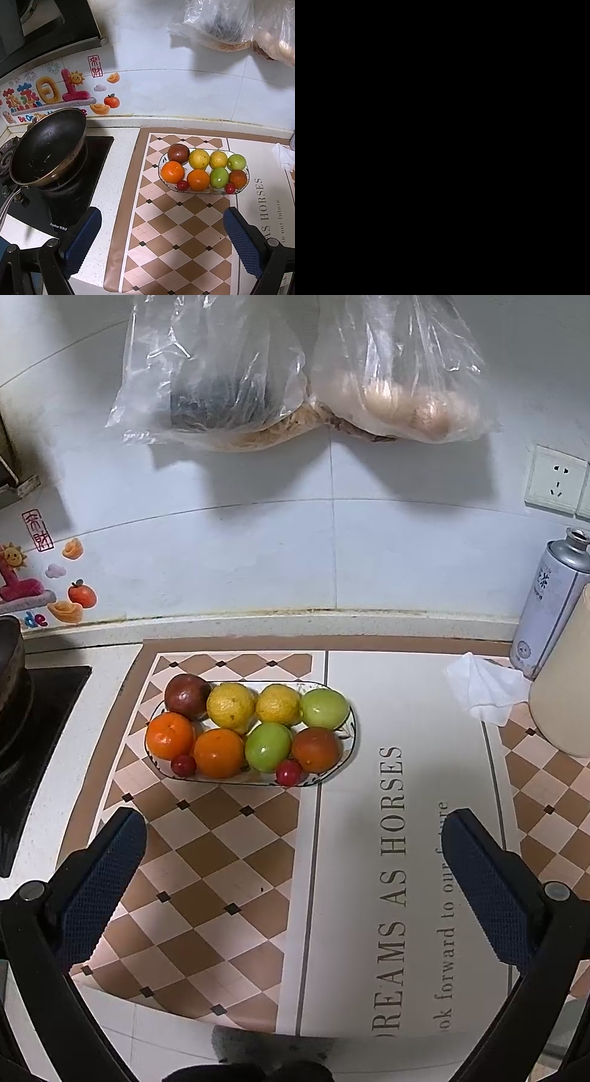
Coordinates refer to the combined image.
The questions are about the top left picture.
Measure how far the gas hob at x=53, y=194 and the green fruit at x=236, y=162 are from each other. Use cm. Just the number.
57.7
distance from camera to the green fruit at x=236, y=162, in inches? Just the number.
17.1
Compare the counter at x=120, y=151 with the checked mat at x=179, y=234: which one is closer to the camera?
checked mat
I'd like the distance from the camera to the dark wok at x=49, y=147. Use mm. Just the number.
491
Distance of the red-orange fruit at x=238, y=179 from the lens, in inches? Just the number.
15.7
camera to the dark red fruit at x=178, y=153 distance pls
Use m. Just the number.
0.449
